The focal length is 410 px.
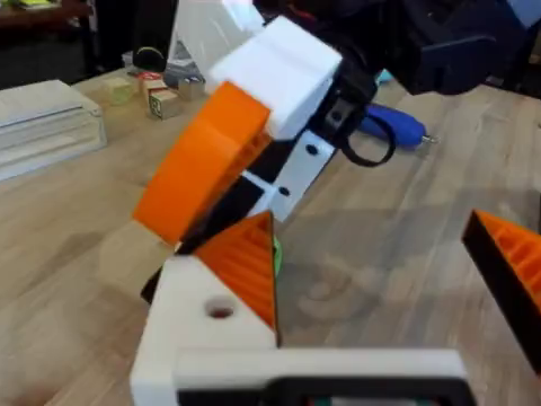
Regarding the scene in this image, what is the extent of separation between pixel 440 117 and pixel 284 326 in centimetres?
52.7

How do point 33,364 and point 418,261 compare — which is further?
point 418,261

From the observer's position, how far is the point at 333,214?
1.510ft

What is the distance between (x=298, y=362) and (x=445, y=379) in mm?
29

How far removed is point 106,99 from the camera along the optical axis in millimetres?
634

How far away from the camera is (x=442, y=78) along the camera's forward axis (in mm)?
274

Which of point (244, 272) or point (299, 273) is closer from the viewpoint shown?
point (244, 272)

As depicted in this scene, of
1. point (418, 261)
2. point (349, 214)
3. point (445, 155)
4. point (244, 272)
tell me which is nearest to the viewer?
point (244, 272)

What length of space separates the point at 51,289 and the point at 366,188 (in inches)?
14.02

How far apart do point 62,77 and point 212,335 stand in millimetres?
3065

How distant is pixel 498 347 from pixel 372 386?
0.32 meters

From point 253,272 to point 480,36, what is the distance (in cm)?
23.3

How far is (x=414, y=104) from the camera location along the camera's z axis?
2.447 feet

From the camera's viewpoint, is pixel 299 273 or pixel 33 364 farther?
pixel 299 273

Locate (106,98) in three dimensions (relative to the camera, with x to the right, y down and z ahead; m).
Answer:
(-0.253, -0.161, 0.638)

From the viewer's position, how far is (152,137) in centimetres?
55.8

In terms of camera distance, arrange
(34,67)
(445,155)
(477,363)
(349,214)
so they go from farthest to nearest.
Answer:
(34,67)
(445,155)
(349,214)
(477,363)

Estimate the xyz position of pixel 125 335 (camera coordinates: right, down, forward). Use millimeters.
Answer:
(-111, 102, 315)

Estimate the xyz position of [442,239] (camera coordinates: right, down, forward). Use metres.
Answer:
(0.187, 0.040, 0.444)

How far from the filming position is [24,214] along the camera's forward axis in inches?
16.22

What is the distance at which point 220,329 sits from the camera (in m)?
0.10

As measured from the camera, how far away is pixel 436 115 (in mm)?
714

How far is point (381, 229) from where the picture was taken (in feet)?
1.47
